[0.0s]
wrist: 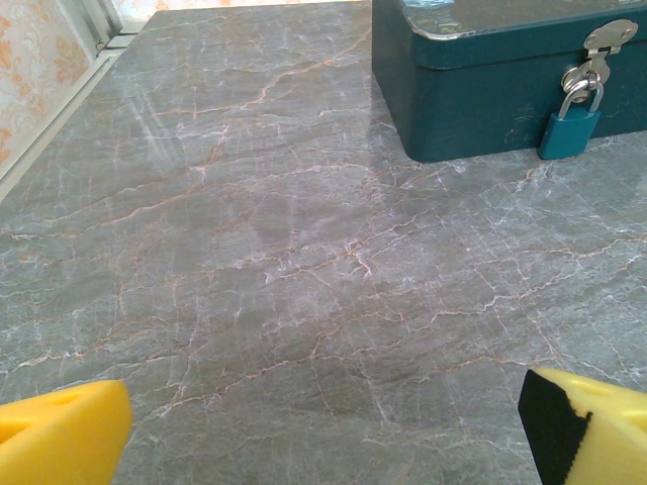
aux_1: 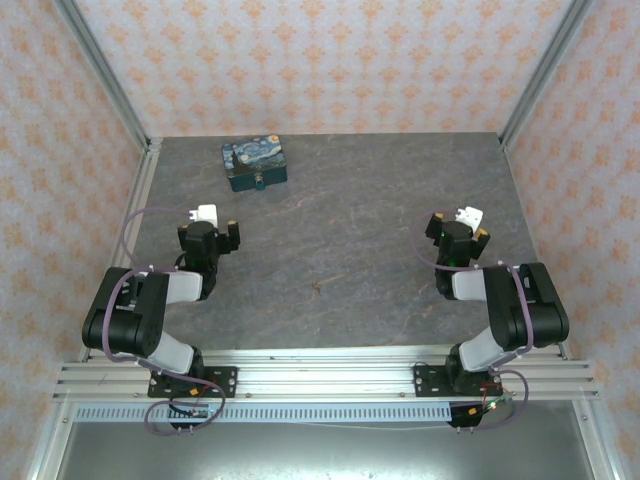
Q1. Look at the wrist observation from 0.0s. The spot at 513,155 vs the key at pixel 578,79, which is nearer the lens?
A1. the key at pixel 578,79

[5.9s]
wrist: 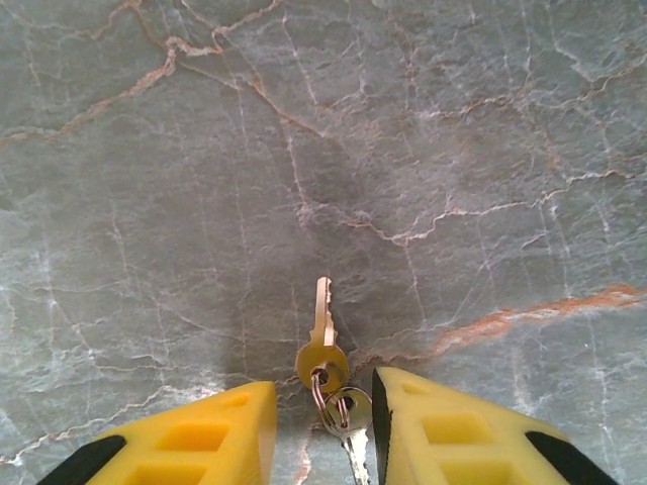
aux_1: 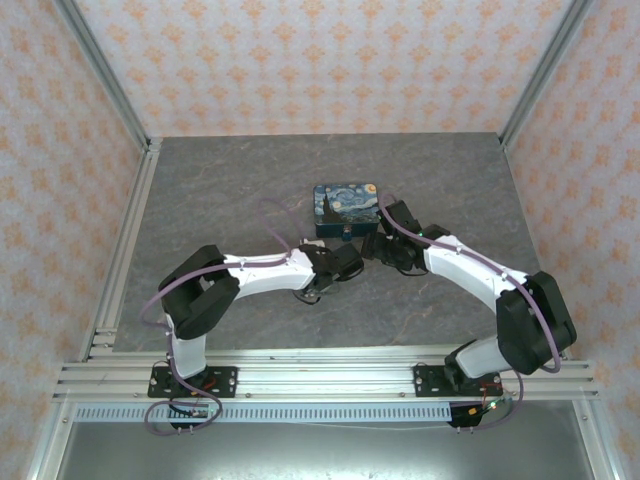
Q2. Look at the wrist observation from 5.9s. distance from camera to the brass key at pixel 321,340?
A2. 10 centimetres

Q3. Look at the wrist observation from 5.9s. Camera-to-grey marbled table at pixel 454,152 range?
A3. 10 centimetres

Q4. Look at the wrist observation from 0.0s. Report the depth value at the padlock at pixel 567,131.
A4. 21 centimetres

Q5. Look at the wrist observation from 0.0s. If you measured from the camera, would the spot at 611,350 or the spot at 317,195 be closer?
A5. the spot at 611,350

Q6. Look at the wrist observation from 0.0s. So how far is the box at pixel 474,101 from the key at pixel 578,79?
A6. 5 centimetres

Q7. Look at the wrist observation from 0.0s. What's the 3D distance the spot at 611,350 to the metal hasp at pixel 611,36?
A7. 14 centimetres

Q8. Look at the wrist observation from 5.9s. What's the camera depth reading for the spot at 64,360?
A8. 11 centimetres

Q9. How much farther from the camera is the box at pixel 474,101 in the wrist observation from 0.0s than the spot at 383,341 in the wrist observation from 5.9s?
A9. 10 centimetres

